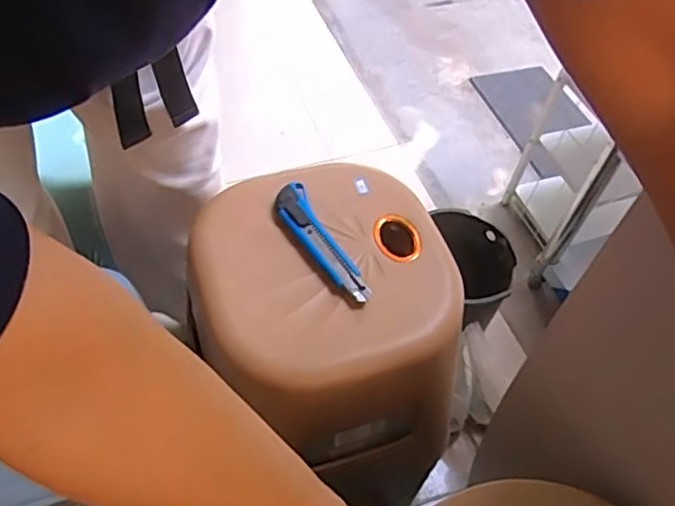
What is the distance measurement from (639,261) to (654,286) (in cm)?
2.5

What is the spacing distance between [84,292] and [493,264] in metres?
0.896

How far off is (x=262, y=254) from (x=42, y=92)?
38.6cm

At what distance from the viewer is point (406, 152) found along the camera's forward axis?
159.4 centimetres

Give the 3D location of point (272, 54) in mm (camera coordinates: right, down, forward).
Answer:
(-195, -587, 1829)

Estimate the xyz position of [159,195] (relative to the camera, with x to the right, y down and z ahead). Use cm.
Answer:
(-22.5, -7.4, 78.3)

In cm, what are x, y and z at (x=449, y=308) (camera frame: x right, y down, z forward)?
(11.3, 5.5, 63.4)

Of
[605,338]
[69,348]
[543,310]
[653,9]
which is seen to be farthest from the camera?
[543,310]

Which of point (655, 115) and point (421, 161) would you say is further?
point (421, 161)

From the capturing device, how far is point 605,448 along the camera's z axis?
62.3cm

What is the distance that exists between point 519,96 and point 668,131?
1679 millimetres

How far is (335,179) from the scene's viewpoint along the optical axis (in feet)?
2.347

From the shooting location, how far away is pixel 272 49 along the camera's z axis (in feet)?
6.019

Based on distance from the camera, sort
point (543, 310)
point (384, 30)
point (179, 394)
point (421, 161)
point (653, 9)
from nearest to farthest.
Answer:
1. point (653, 9)
2. point (179, 394)
3. point (543, 310)
4. point (421, 161)
5. point (384, 30)

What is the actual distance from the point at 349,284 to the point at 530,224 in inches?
36.63

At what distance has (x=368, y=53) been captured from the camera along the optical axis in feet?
6.004

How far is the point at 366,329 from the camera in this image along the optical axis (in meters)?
0.600

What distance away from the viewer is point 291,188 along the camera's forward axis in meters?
0.684

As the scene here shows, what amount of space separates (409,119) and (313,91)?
27.7 centimetres

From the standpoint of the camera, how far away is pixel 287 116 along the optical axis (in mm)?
1671

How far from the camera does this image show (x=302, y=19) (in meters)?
1.899

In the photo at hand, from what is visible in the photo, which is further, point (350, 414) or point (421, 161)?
point (421, 161)

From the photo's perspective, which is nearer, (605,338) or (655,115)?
(655,115)
